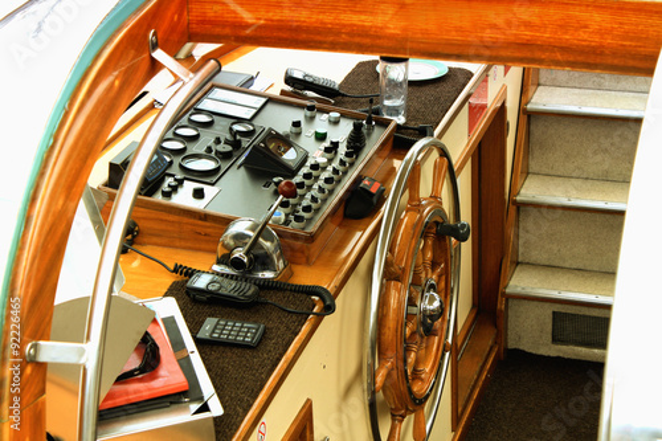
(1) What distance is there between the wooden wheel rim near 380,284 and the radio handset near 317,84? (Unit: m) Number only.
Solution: 0.68
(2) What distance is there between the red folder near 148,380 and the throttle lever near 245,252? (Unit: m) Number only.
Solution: 0.44
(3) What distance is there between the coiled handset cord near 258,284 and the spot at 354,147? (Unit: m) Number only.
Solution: 0.48
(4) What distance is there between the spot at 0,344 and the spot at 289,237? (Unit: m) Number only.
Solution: 1.24
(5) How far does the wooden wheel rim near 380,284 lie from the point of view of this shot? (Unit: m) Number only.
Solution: 2.54
